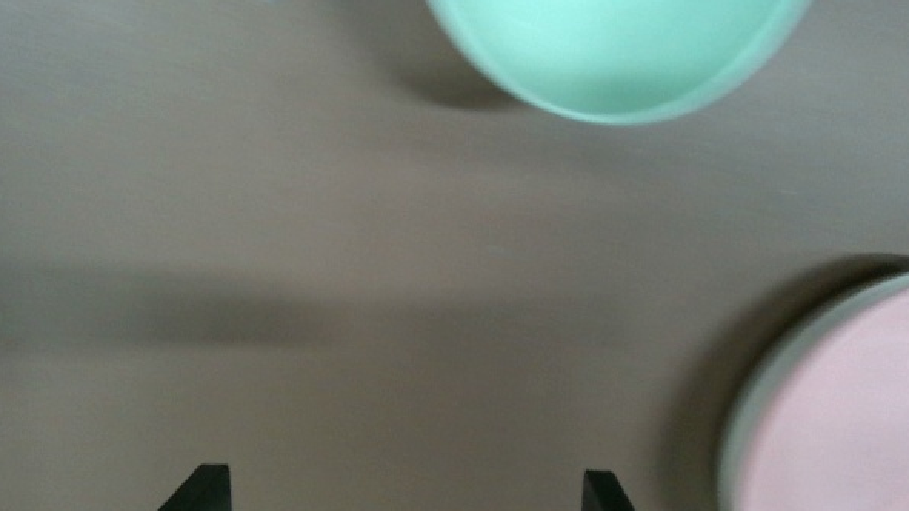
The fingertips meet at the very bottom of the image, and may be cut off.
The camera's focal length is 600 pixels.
tool tip to the beige plate at pixel (x=734, y=422) (centimetres): 20.4
